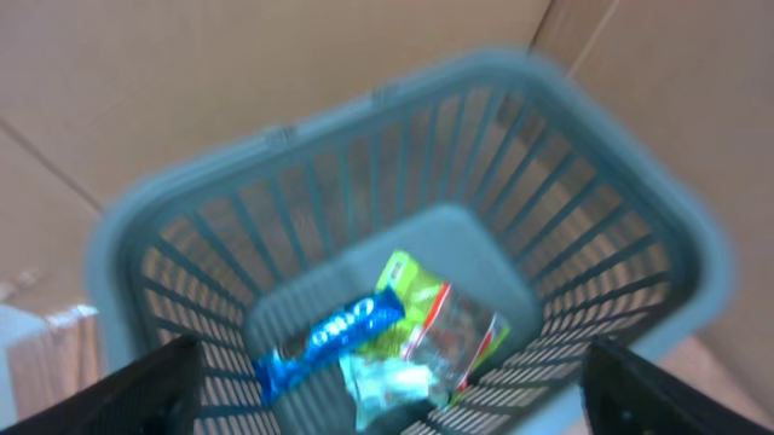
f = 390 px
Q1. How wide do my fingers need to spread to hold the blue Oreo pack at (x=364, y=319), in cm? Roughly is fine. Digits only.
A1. 5

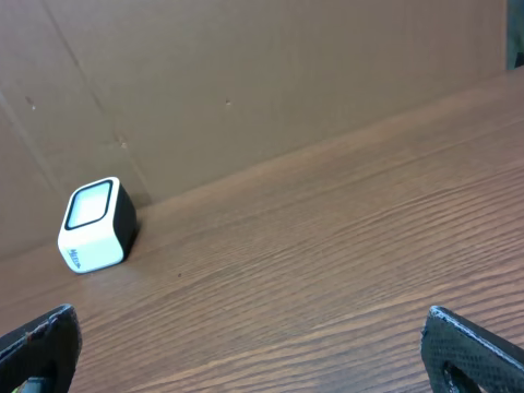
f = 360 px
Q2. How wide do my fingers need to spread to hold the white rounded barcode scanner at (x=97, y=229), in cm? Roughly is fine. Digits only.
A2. 12

